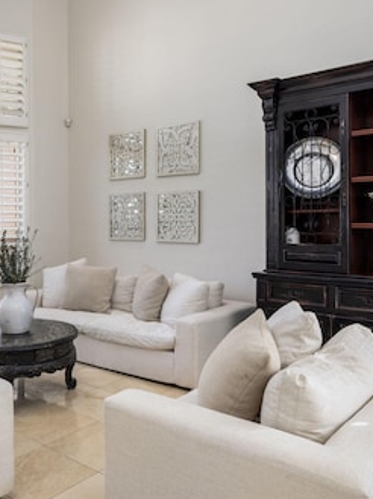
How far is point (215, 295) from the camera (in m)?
4.332
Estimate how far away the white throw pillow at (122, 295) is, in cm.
489.8
